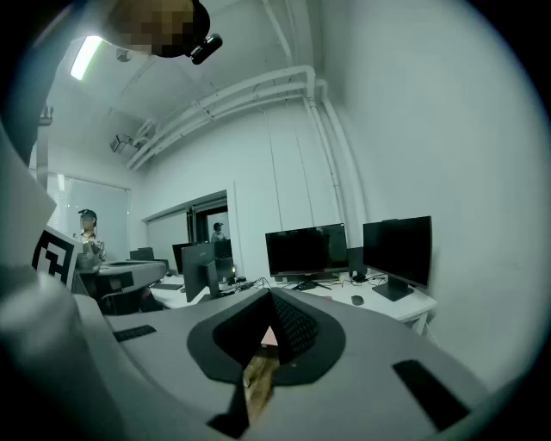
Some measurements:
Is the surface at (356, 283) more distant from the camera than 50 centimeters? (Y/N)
Y.

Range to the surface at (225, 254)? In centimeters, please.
152.9 centimeters.

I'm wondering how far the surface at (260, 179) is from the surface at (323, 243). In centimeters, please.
89.3 centimeters.

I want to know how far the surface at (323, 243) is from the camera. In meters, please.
0.935 meters.

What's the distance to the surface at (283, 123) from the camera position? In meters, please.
1.320 meters.

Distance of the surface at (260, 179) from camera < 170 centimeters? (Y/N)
Y.

